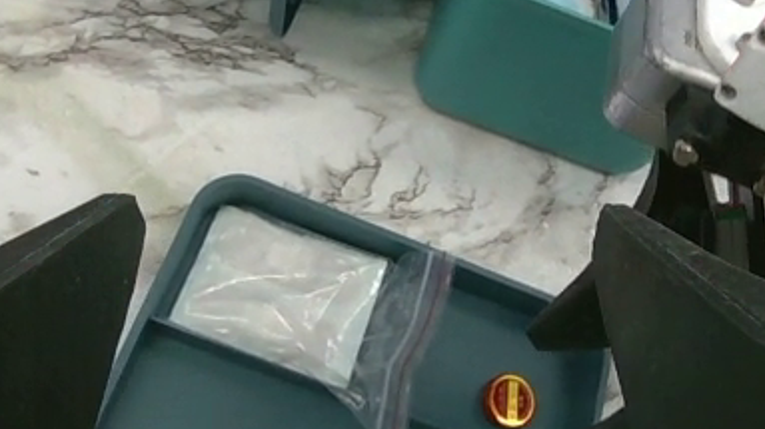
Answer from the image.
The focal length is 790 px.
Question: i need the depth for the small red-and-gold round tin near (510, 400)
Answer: About 380 mm from the camera.

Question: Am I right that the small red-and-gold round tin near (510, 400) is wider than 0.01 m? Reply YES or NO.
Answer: YES

